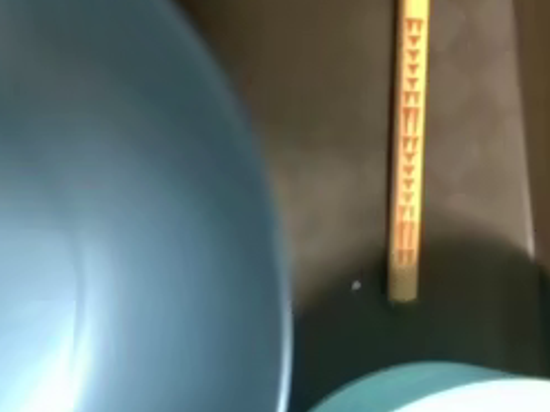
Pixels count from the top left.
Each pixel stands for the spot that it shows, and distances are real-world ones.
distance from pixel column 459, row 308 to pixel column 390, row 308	2.0 cm.
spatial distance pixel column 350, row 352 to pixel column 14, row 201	9.5 cm.
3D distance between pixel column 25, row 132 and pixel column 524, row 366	14.8 cm.
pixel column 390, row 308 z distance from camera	19.5 cm.
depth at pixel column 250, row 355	15.9 cm.
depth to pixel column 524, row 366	20.5 cm.
